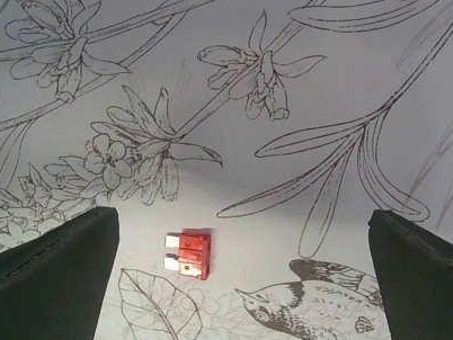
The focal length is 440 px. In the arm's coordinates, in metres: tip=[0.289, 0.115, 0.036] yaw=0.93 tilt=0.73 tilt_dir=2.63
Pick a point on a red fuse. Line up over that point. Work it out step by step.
Red fuse: at (187, 253)
Spot straight below the gripper: (244, 200)
Error right in the image ≈ -0.023 m
Error up in the image ≈ -0.022 m
Image right, in the arm's axes = (cos(yaw), sin(yaw)) = (cos(0.93), sin(0.93)) = (0.598, 0.802)
Image up, in the arm's axes = (-sin(yaw), cos(yaw)) = (-0.802, 0.598)
Move = error right × image right + error up × image up = -0.023 × (0.598, 0.802) + (-0.022) × (-0.802, 0.598) = (0.004, -0.032) m
Goal = tip + move = (0.289, 0.115) + (0.004, -0.032) = (0.293, 0.083) m
Length of the move = √(0.004² + (-0.032)²) = 0.032 m
Lined up before moving (within 0.02 m)? 0.032 ≥ 0.02, so no
